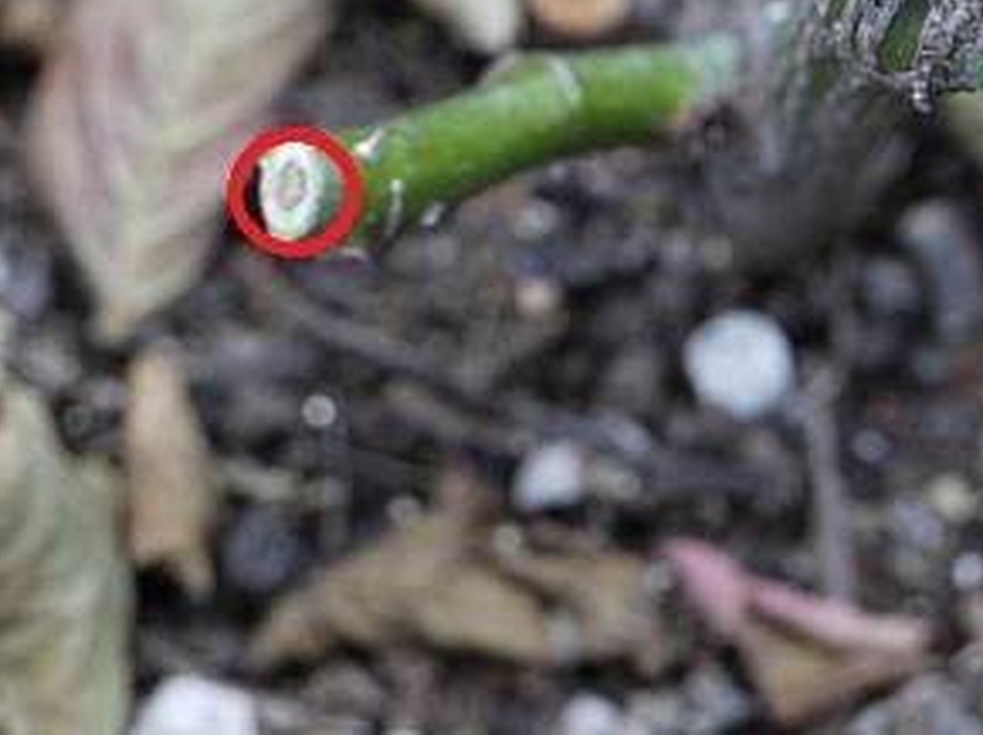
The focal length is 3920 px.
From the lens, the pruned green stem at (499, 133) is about 28.5 centimeters away.
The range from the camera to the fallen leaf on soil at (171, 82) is 33.8 centimeters.
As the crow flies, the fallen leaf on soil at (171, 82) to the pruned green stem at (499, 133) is 6.3 centimeters.
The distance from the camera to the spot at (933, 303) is 34.9 centimeters.
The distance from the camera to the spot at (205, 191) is 33.8 centimeters.
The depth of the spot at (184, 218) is 33.7 centimeters.
